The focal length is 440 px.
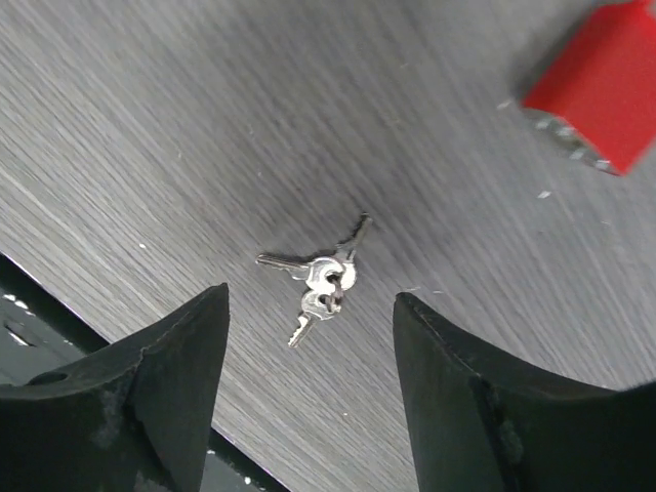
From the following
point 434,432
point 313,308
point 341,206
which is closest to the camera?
point 434,432

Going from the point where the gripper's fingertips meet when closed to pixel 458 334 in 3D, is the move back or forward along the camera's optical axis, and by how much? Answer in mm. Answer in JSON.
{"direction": "back", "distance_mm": 47}

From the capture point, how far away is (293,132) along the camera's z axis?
139 mm

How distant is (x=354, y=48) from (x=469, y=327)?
11.3 cm

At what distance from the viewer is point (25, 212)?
154mm

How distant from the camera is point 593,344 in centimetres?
18.0

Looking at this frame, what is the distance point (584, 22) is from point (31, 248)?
196mm

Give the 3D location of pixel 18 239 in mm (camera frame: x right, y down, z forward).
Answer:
(-115, -2, 160)

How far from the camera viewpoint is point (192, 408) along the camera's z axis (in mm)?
104

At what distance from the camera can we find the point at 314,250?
6.32 inches

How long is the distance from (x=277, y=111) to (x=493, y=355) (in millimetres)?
92

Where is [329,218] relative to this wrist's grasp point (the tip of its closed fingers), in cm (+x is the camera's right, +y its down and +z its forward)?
(0.8, -2.7, 0.4)

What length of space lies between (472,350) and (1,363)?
20.2cm

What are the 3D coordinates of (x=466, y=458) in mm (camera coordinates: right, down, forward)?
(23, 35, 74)

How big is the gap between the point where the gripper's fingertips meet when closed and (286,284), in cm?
2.0

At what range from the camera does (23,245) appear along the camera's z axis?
161 mm

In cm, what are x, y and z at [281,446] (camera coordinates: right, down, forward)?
(-2.3, 9.8, 21.4)

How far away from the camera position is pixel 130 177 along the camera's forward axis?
0.147m

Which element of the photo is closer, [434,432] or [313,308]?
[434,432]

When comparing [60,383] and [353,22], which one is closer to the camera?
[60,383]

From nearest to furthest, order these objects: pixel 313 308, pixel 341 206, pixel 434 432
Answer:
pixel 434 432, pixel 341 206, pixel 313 308

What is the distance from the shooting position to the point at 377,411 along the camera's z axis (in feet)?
0.659

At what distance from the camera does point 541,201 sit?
15.0 cm

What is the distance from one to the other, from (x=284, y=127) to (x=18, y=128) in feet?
0.283

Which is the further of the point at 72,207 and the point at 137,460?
the point at 72,207

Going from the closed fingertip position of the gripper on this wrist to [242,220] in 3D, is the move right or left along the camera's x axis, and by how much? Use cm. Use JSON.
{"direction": "left", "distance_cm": 2.3}

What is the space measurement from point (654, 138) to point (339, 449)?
17.8cm
